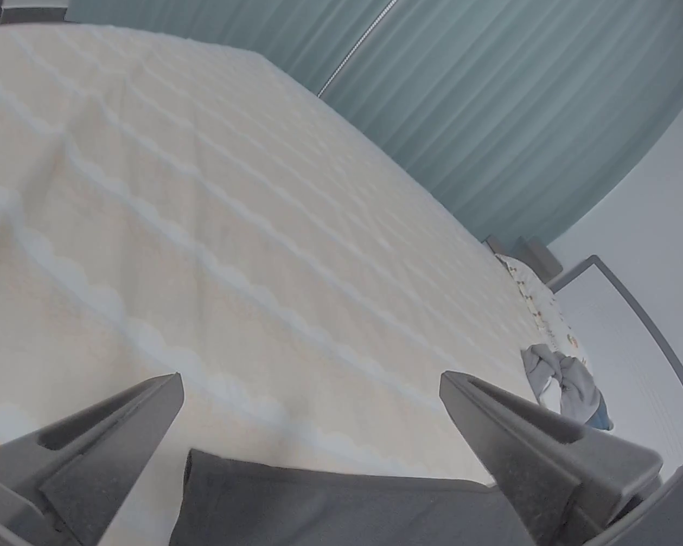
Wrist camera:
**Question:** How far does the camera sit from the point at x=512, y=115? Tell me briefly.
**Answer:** Somewhere near 47.9 in.

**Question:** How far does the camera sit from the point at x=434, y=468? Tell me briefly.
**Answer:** Somewhere near 8.7 in.

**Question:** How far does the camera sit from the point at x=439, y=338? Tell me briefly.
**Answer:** Somewhere near 14.5 in.

